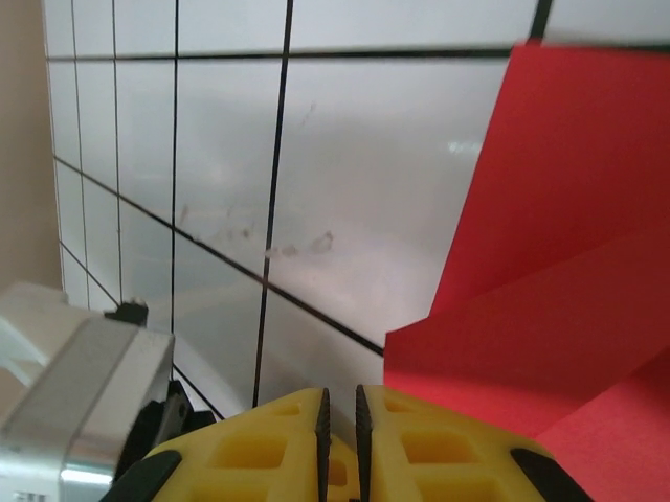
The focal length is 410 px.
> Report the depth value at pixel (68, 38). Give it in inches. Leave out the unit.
14.7
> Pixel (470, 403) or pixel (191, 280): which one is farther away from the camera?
pixel (191, 280)
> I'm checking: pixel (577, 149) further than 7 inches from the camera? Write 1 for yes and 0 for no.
0
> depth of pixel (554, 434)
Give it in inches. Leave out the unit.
4.3
